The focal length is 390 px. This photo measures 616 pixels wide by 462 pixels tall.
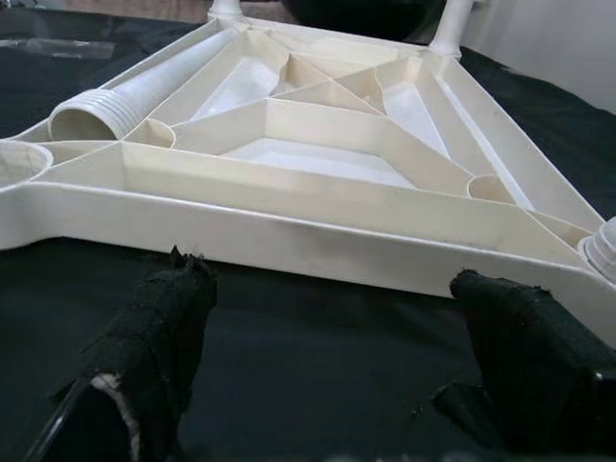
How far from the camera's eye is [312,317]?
0.17 m

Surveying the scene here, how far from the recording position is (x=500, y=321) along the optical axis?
83mm

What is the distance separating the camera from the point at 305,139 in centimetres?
30.0

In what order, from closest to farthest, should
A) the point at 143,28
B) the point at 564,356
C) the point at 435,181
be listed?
the point at 564,356 < the point at 435,181 < the point at 143,28

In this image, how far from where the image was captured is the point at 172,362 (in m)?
0.07

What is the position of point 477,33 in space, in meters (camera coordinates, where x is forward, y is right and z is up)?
(0.788, 0.333, 0.405)

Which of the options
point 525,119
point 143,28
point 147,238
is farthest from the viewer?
point 143,28

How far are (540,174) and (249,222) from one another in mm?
197

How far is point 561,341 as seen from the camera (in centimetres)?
6.7

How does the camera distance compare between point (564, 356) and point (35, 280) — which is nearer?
point (564, 356)

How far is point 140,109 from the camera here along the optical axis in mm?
241

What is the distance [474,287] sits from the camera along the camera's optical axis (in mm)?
95

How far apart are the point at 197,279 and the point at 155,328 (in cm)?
2.3

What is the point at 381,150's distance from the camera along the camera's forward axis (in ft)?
0.98

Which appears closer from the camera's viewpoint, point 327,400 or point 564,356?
point 564,356

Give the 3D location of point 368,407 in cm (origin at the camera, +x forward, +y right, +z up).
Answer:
(14.3, 2.0, -6.4)

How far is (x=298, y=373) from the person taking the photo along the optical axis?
15.0 cm

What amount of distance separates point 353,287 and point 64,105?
0.600 feet

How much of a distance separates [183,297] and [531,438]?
2.81 inches

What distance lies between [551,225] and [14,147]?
278 mm

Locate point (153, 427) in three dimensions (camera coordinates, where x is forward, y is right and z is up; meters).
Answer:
(0.067, -0.028, -0.034)

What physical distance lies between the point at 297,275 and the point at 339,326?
3.3 centimetres

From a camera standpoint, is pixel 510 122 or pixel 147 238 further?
pixel 510 122
